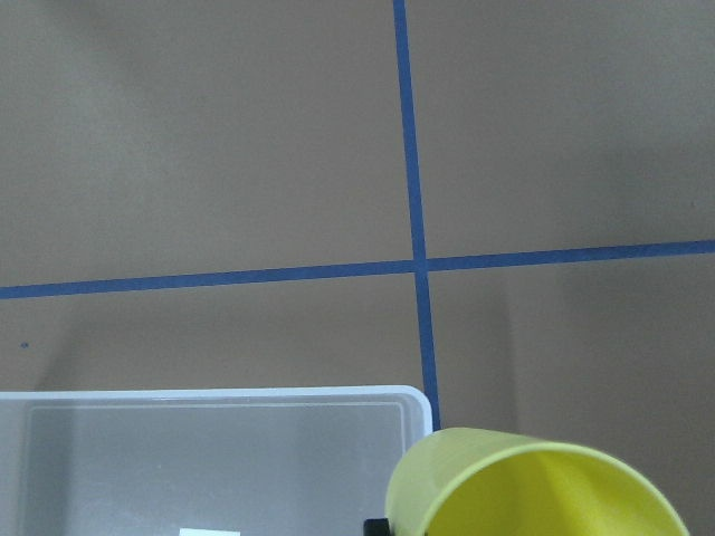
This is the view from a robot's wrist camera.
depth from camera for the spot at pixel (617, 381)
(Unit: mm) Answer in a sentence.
I'd estimate 368mm.

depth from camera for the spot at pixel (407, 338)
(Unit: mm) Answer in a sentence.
I'd estimate 387mm.

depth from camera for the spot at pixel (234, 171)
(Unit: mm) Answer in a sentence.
I'd estimate 423mm.

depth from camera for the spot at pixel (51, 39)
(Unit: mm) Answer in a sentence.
I'd estimate 462mm.

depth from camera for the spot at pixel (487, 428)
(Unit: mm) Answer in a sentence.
I'd estimate 370mm.

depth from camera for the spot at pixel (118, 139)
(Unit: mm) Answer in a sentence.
I'd estimate 438mm.

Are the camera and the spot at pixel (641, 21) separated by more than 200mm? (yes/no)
yes

